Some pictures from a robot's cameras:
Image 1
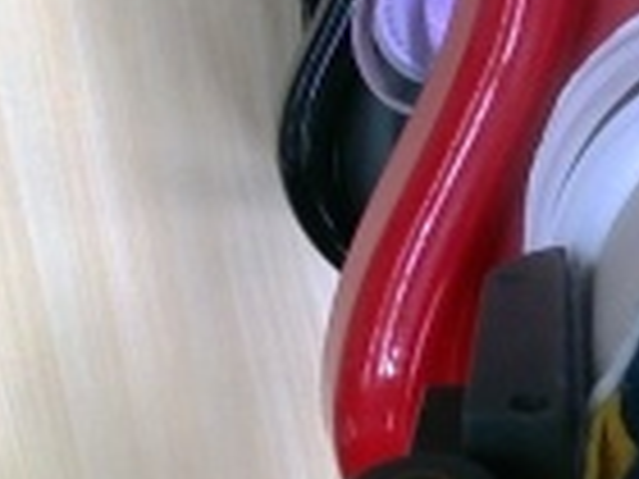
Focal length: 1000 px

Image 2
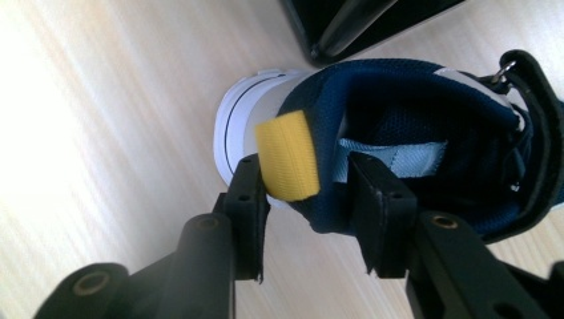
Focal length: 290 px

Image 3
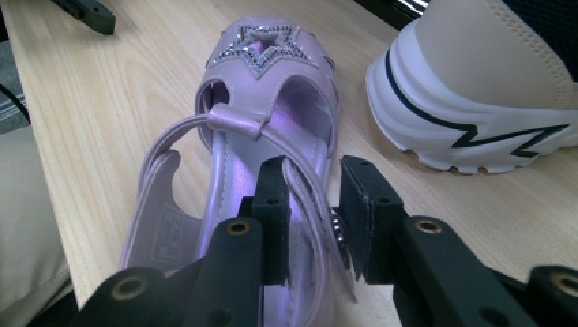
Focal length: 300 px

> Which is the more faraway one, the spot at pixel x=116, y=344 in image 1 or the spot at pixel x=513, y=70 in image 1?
The spot at pixel x=116, y=344 in image 1 lies farther out.
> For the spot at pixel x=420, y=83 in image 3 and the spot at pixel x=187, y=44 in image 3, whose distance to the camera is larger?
That's the spot at pixel x=187, y=44 in image 3.
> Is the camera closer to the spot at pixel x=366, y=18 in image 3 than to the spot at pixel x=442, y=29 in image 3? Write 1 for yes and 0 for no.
0
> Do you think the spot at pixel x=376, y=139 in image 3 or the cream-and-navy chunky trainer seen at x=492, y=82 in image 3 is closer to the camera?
The cream-and-navy chunky trainer seen at x=492, y=82 in image 3, I think.
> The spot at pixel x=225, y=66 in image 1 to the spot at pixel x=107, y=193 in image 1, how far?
roughly 3.0 inches
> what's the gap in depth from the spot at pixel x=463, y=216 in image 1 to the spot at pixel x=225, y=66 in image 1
11.8 inches behind.
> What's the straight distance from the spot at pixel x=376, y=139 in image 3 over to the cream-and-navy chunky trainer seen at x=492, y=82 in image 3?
Roughly 2.3 inches.
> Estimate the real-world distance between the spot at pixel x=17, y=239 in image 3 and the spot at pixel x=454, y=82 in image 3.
It's about 14.8 inches.
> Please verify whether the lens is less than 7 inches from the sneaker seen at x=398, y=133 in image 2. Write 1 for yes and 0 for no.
1
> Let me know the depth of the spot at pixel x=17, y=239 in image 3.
Somewhere near 11.0 inches.
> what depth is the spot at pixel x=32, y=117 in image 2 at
I'd say 6.5 inches.
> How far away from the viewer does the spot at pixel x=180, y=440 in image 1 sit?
19.8 inches from the camera.
